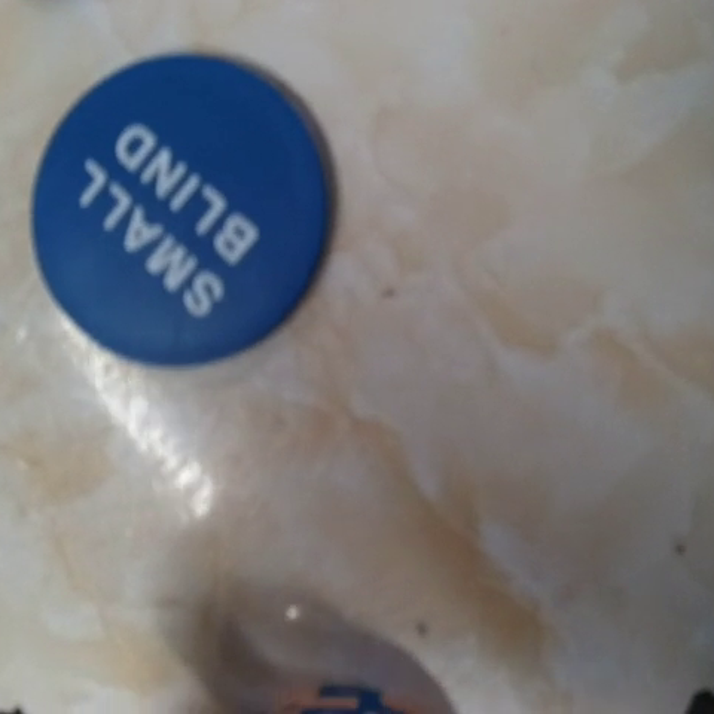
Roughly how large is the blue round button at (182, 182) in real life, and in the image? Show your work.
True span ~ 4.8 cm
Opposite edges: (182, 55), (182, 363)
Apparent span = 363 - 55 = 308 px
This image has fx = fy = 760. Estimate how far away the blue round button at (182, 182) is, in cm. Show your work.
Distance = focal length * true span / apparent span = 760 * 4.8 / 308 = 11.8 cm
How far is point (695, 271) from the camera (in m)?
0.106
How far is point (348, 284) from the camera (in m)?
0.114
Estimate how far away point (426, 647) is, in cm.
11.7
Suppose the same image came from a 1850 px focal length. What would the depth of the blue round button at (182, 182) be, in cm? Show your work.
Distance = focal length * true span / apparent span = 1850 * 4.8 / 308 = 28.8 cm
